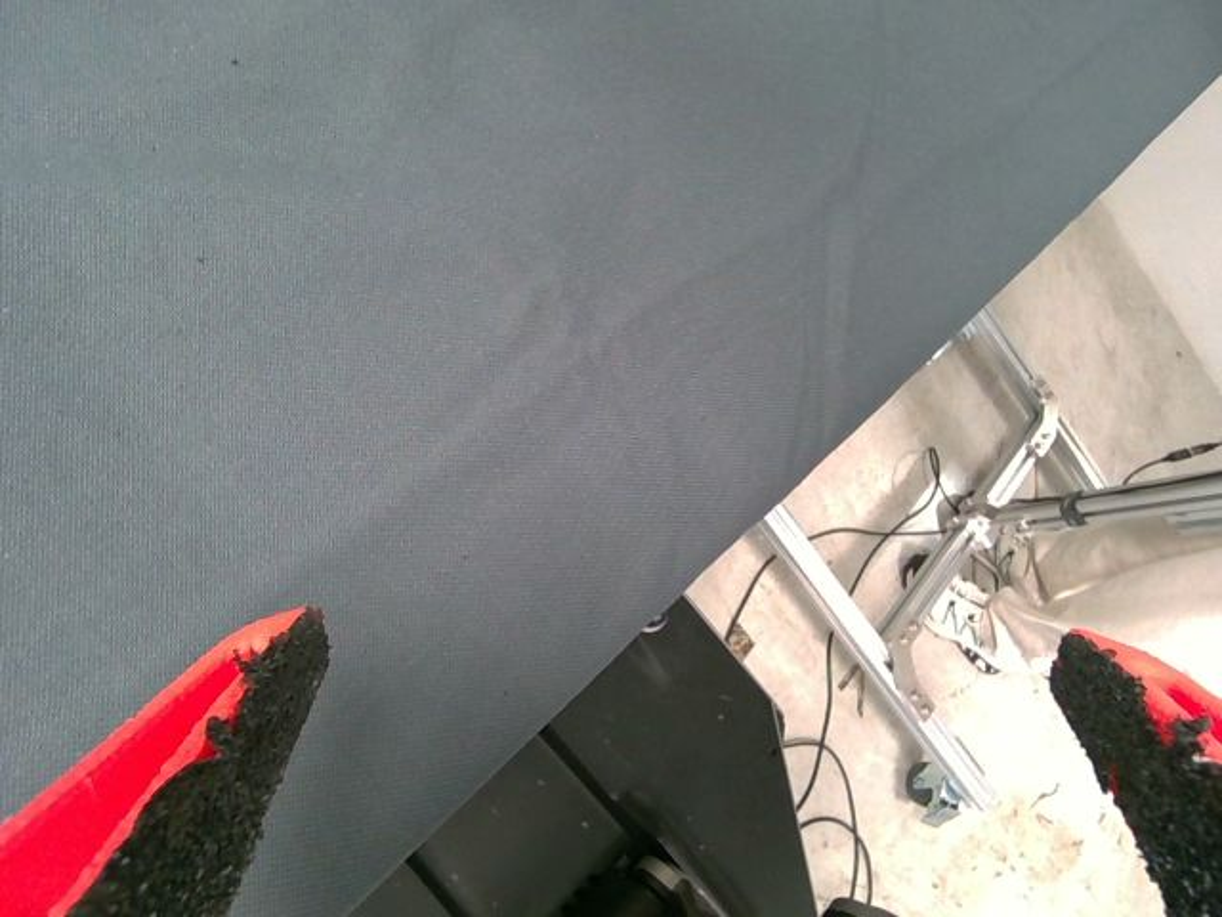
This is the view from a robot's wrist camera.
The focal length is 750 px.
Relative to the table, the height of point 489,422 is 0.0 centimeters.
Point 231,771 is 8.3 centimeters above the table.
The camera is 17.0 centimeters above the table.
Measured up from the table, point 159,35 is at 0.0 centimeters.
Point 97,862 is 9.5 centimeters above the table.
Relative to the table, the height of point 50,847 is 9.4 centimeters.
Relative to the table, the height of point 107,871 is 9.5 centimeters.
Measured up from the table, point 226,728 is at 8.4 centimeters.
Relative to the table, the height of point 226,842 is 8.2 centimeters.
